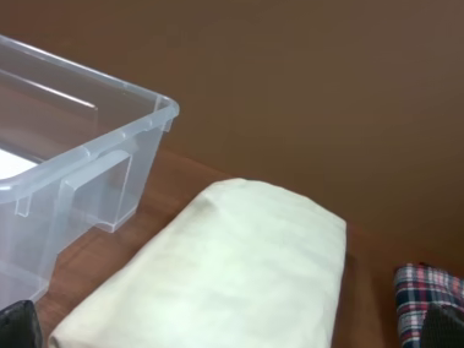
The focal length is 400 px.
> sideways + vertical offset from gripper axis to the white cloth seen at (205, 324)
(a) 27 millimeters to the right and 147 millimeters up
(b) 27 millimeters to the left and 147 millimeters down
(c) 27 millimeters to the right and 147 millimeters down
(d) 27 millimeters to the left and 147 millimeters up
b
> How far forward is the white cloth seen at (205, 324), measured from the fingertips along where the gripper points?
(a) 147 millimeters
(b) 81 millimeters
a
